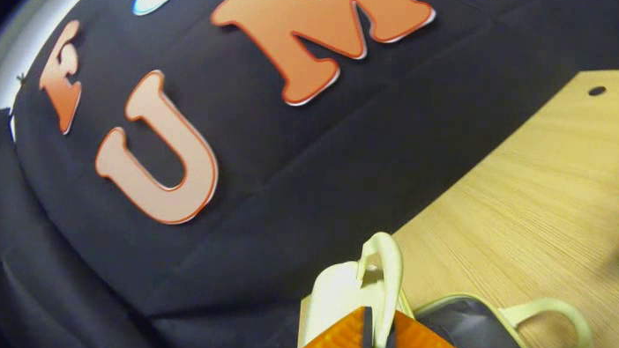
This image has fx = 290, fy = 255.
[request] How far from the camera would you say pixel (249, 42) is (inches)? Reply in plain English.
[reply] The depth is 20.3 inches.
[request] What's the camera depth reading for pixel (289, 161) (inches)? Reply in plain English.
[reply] Depth: 23.6 inches.
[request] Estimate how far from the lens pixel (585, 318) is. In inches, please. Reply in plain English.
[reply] Pixel (585, 318) sits about 6.4 inches away.
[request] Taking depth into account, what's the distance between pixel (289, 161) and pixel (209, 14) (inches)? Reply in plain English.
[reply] Close to 16.5 inches.
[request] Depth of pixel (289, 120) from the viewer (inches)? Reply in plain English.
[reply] Roughly 22.4 inches from the viewpoint.
